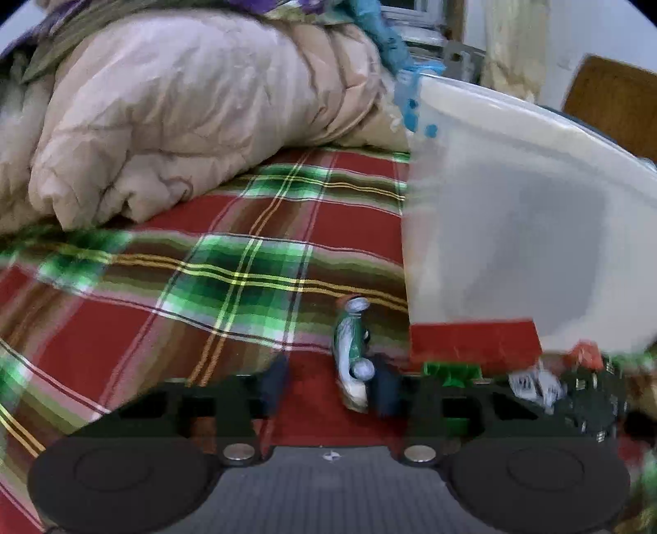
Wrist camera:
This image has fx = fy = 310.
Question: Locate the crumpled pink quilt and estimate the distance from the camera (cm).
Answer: x=185, y=111, 23.2 cm

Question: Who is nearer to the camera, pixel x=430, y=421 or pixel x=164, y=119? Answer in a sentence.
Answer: Pixel x=430, y=421 is nearer.

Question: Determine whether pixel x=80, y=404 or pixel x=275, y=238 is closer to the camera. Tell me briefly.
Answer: Pixel x=80, y=404, by the look of it.

